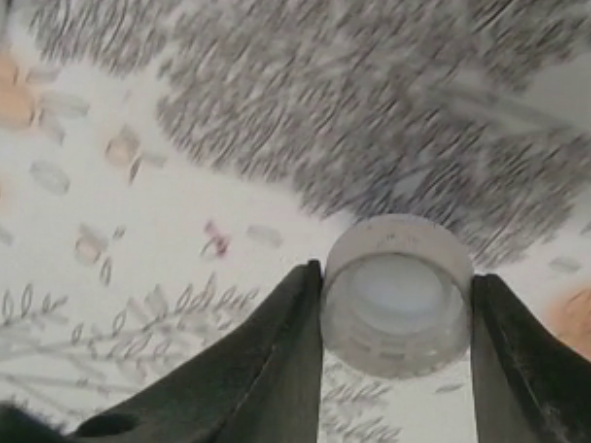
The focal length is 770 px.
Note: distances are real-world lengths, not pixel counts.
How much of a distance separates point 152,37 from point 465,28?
61mm

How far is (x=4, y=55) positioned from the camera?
0.162 metres

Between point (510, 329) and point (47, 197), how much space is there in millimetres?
113

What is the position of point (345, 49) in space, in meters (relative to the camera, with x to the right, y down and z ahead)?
(0.010, -0.033, 0.146)

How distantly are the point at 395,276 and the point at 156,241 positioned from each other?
0.202ft

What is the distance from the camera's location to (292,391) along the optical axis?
0.090m

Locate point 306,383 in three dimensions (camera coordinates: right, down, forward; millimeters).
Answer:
(2, 21, 100)

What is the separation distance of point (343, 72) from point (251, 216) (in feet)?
0.131

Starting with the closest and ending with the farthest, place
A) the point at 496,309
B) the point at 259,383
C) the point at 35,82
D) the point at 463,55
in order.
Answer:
the point at 259,383
the point at 496,309
the point at 463,55
the point at 35,82

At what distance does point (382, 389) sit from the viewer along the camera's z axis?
0.627 feet

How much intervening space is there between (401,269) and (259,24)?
54 millimetres

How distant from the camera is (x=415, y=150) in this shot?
0.155m

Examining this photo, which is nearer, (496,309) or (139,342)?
(496,309)

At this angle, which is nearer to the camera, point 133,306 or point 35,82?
point 35,82

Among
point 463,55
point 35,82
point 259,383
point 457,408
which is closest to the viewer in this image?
point 259,383

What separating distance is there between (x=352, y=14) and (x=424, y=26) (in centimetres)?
1.4

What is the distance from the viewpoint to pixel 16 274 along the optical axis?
7.59 inches

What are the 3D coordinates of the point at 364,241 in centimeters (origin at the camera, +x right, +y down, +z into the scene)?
(1.3, 0.4, 14.4)

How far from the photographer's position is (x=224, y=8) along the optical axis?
0.483ft

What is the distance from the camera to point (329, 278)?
145mm

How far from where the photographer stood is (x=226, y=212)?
172 mm

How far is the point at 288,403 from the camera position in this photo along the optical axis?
9.2 cm

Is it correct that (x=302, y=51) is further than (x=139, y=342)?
No
